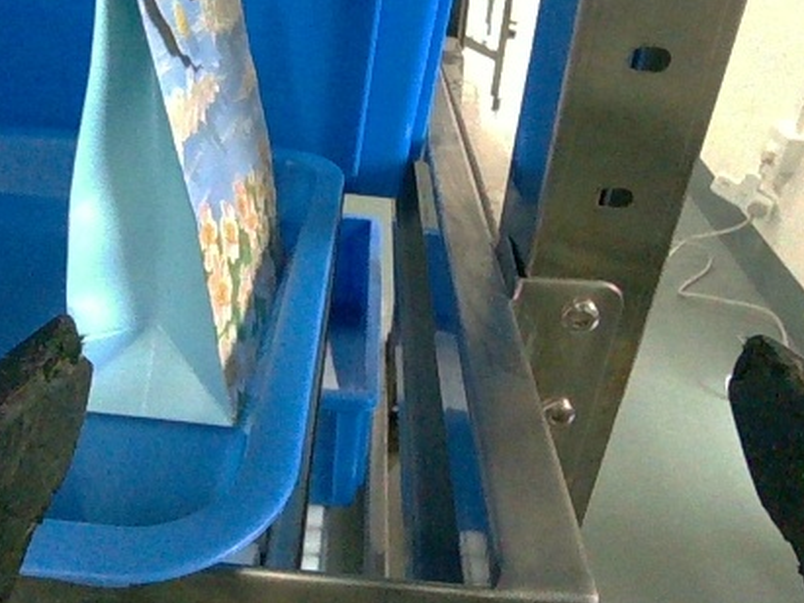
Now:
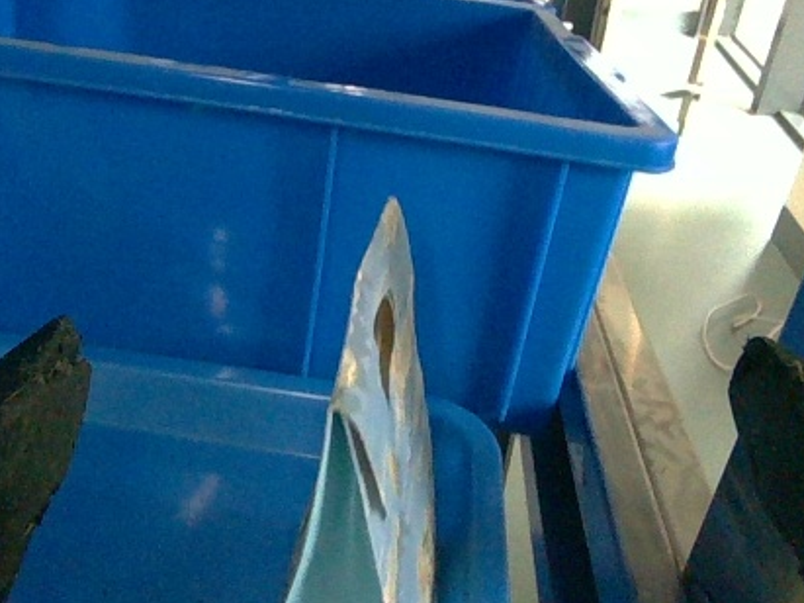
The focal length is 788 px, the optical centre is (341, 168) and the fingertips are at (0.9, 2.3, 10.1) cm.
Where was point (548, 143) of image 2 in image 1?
out of view
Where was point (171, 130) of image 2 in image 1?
out of view
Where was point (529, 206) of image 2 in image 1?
out of view
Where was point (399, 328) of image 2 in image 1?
out of view
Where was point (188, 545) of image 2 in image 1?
[52, 263]
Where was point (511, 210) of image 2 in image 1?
out of view
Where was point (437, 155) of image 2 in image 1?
out of view
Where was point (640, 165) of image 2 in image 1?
out of view
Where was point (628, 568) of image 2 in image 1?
[447, 234]
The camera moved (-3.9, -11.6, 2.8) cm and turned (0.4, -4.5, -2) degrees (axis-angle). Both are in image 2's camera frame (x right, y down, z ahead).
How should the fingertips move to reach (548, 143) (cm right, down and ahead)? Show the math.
Match in image 1: out of view, so can't triangulate
Depth by eye ≈ 32.9 cm
Right of the camera = (x - centre x) × depth / focal length = (548 - 341) × 32.9 / 788 = 8.6 cm
Down from the camera = (y - centre y) × depth / focal length = (143 - 168) × 32.9 / 788 = -1.0 cm
From the fingertips = (right, down, depth) - fingertips = (8.6, -1.0, 32.9) - (0.9, 2.3, 10.1) = (7.7, -3.3, 22.8) cm
If I closed now, would that point be between the fingertips? no
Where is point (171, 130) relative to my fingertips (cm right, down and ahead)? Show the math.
Match in image 1: out of view, so can't triangulate
Depth by eye ≈ 34.6 cm
Right of the camera = (x - centre x) × depth / focal length = (171 - 341) × 34.6 / 788 = -7.5 cm
Down from the camera = (y - centre y) × depth / focal length = (130 - 168) × 34.6 / 788 = -1.7 cm
From the fingertips = (right, down, depth) - fingertips = (-7.5, -1.7, 34.6) - (0.9, 2.3, 10.1) = (-8.4, -4.0, 24.5) cm
If I closed now, would that point be between the fingertips? no
